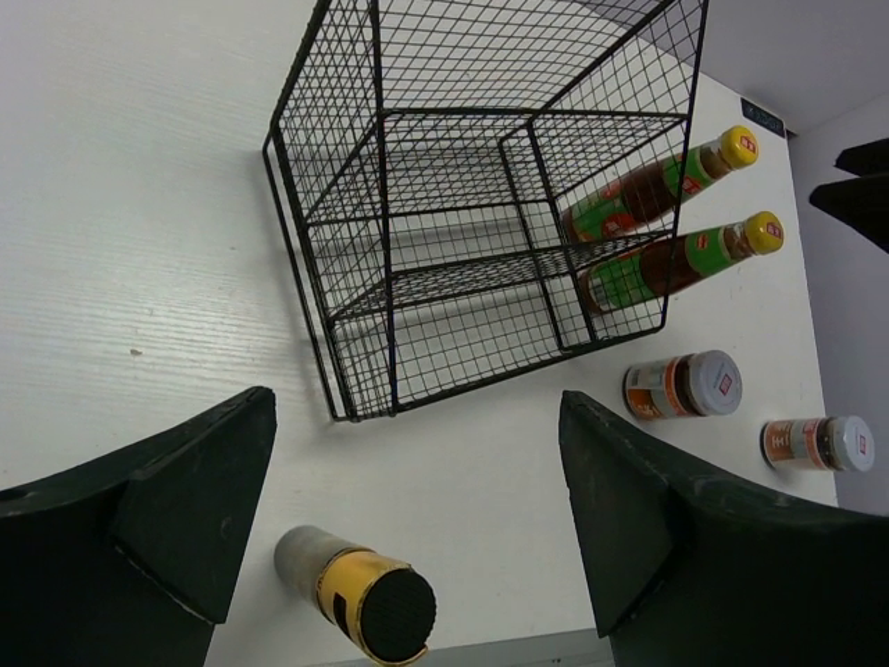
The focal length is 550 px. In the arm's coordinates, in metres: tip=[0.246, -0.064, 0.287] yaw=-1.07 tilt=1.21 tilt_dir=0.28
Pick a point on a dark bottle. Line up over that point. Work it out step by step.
Dark bottle: pixel (625, 281)
Where the gripper would land: (231, 451)
Error right in the picture ~ 0.326 m
Error up in the picture ~ 0.165 m
Picture right, in the arm's axes = (cos(yaw), sin(yaw)) = (cos(-1.07), sin(-1.07)) = (0.480, -0.877)
Picture up, in the arm's axes = (-sin(yaw), cos(yaw)) = (0.877, 0.480)
Move = error right * picture right + error up * picture up = 0.326 * (0.480, -0.877) + 0.165 * (0.877, 0.480) = (0.301, -0.207) m
New position = tip + move = (0.246, -0.064) + (0.301, -0.207) = (0.547, -0.271) m
Distance to move = sqrt(0.301**2 + (-0.207)**2) = 0.365 m
Lined up already (within 0.02 m)? 0.365 >= 0.02, so no
